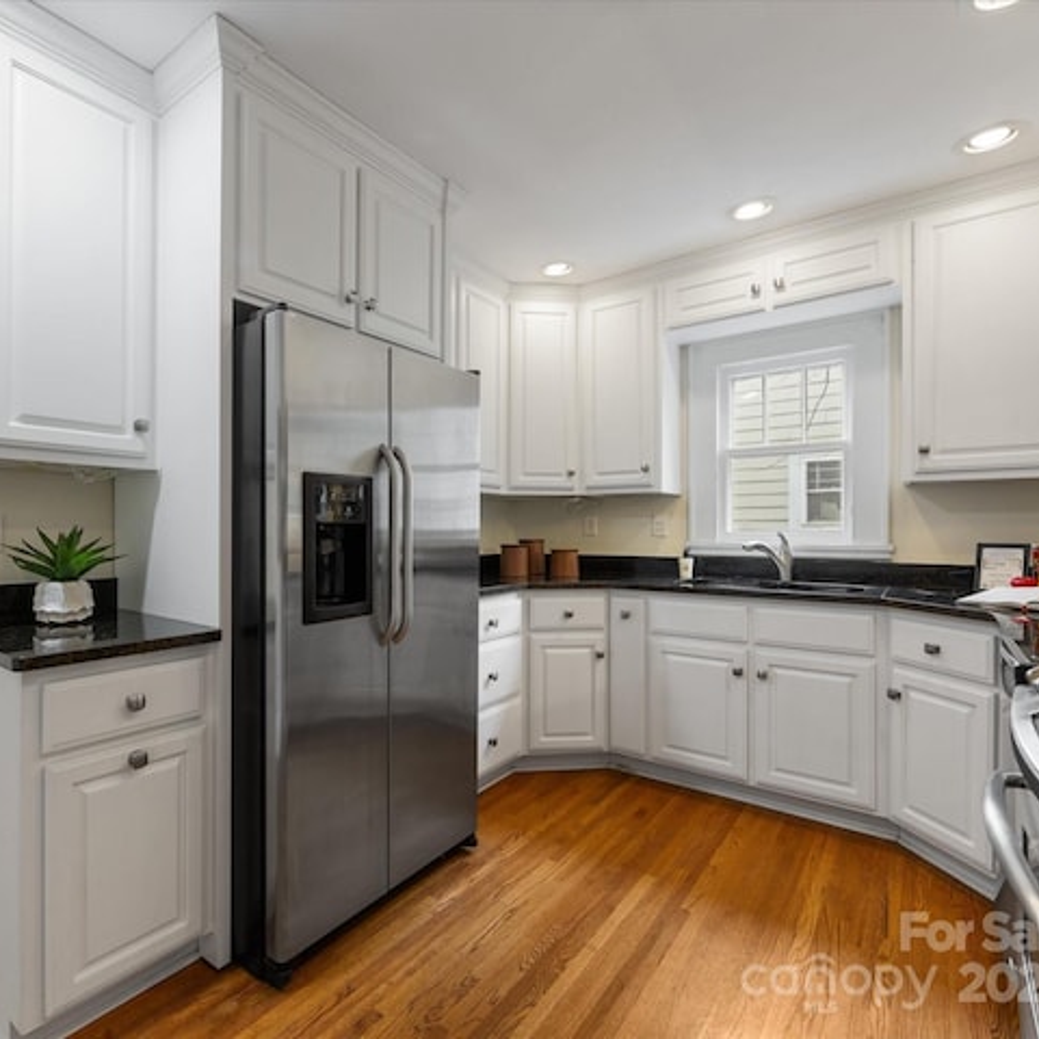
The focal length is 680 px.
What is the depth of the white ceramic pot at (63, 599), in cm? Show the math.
Edges: (32, 602), (94, 602)
Actual span ≈ 16.7 cm
Apparent span = 94 - 32 = 62 px
Depth = focal length * actual span / apparent span = 680 * 16.7 / 62 = 183.2 cm
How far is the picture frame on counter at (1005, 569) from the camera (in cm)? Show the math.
Edges: (975, 566), (1030, 566)
Actual span ≈ 20.9 cm
Apparent span = 1030 - 975 = 55 px
Depth = focal length * actual span / apparent span = 680 * 20.9 / 55 = 258.4 cm
